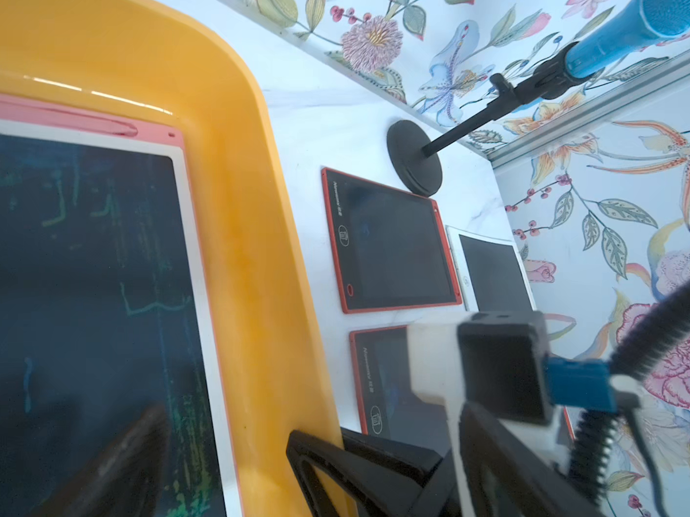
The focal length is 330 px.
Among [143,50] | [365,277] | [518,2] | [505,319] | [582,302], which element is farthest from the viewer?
[582,302]

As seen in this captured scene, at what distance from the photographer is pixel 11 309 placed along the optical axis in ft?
0.472

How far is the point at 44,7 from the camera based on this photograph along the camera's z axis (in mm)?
147

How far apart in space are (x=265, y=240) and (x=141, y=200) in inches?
3.26

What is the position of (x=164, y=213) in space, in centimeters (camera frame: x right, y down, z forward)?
(-12.0, -2.8, 20.6)

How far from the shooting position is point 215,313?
21.4 centimetres

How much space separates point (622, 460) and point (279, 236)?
75.2cm

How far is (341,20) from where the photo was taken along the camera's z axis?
39.6cm

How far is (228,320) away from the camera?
217 mm

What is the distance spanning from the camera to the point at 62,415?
148 mm

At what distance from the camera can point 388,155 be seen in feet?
1.441

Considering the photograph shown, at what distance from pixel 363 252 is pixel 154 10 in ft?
0.817

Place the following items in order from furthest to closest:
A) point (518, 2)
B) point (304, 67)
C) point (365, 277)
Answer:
point (518, 2) → point (304, 67) → point (365, 277)

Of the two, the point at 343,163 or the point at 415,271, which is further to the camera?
the point at 415,271

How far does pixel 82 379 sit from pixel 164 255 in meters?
0.075

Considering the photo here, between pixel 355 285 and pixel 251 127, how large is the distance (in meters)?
0.170

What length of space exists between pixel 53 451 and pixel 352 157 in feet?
1.103

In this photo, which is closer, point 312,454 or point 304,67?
point 312,454

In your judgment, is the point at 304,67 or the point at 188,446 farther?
the point at 304,67

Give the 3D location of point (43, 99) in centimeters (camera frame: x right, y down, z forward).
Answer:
(-17.5, -8.6, 17.1)

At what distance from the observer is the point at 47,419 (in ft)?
0.472

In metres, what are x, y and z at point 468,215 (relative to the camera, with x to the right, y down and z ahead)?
(0.202, -0.070, 0.565)

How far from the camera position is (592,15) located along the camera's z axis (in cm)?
46.8
